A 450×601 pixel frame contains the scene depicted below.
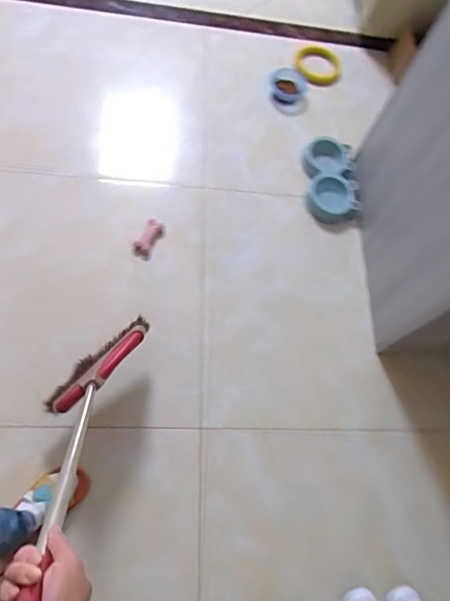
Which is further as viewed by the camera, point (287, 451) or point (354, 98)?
point (354, 98)

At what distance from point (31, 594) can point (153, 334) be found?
3.231 feet

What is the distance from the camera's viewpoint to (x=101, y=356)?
3.803ft

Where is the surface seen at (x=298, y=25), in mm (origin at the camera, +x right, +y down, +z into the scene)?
(273, -1017, 1696)

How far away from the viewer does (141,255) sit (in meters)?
1.465

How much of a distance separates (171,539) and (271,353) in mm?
577

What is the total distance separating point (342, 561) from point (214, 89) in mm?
1629

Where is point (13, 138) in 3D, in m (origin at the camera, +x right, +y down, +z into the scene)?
(-0.783, -0.600, 1.696)

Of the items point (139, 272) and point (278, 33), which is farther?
point (278, 33)

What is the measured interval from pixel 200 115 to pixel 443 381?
1286 millimetres

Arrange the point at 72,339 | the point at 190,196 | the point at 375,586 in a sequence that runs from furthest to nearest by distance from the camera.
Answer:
the point at 190,196, the point at 72,339, the point at 375,586

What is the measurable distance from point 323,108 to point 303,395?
1.112 meters

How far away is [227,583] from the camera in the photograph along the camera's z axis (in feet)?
3.816

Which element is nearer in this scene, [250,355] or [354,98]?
[250,355]

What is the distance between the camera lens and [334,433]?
4.344ft

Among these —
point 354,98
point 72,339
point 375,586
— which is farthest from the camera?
point 354,98

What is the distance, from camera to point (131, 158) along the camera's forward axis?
193.6cm

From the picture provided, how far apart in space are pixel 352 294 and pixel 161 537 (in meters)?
0.887

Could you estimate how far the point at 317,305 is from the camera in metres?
1.437

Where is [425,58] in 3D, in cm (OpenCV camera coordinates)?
(53.1, -64.3, 121.4)

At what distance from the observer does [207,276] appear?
1.467m

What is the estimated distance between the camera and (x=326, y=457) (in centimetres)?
130.0

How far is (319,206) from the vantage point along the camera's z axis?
1569mm
